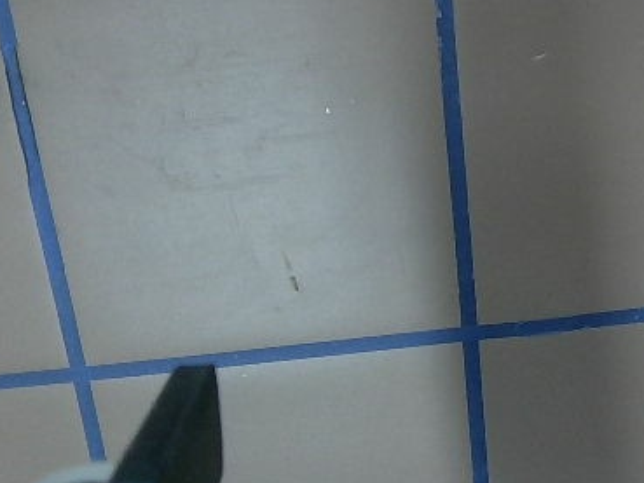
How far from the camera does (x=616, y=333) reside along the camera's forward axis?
0.495 meters

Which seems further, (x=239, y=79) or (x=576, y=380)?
(x=576, y=380)

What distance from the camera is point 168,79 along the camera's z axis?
0.464 meters

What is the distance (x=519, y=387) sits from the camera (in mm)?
511

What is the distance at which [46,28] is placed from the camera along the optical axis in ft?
1.508

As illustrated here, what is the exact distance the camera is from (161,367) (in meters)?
0.520

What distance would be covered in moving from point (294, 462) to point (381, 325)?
0.110 meters

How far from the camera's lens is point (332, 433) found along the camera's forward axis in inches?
20.79

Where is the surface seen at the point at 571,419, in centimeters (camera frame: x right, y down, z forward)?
(16.0, 11.4, 51.5)

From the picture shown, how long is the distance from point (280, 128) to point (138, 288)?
0.433 ft

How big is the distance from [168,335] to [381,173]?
0.545ft

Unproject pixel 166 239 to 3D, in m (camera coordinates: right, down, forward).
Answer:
(-0.092, -0.001, 0.494)

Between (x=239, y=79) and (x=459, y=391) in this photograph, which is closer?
(x=239, y=79)

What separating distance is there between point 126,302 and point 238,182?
0.103m

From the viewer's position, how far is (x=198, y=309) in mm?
507

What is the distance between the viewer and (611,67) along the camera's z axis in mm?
444

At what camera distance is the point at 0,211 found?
1.622ft

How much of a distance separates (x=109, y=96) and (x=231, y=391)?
0.641 ft

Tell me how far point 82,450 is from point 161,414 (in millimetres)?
447

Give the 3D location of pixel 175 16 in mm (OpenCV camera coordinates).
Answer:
(-82, -126, 453)

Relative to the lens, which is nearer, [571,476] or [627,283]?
[627,283]
